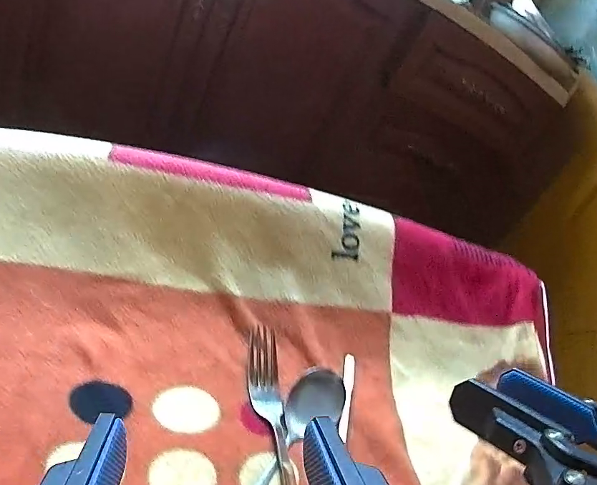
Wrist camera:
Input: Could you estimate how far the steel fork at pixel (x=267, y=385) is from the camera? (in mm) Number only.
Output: 277
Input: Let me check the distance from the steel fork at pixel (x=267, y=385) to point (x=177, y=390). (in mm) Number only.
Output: 61
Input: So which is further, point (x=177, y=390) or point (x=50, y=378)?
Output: point (x=177, y=390)
